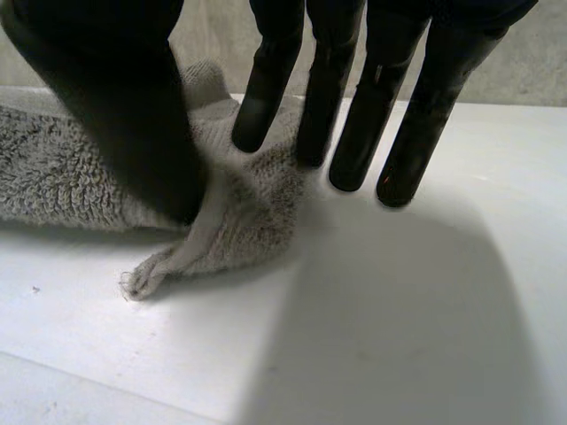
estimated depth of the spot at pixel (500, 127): 0.439 m
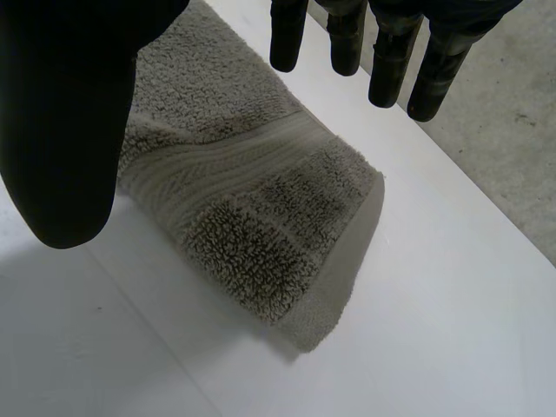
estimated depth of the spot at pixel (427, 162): 0.502 m
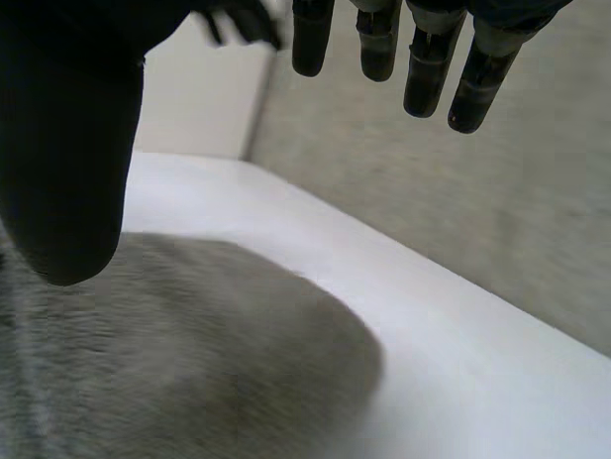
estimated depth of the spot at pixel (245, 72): 0.857 m
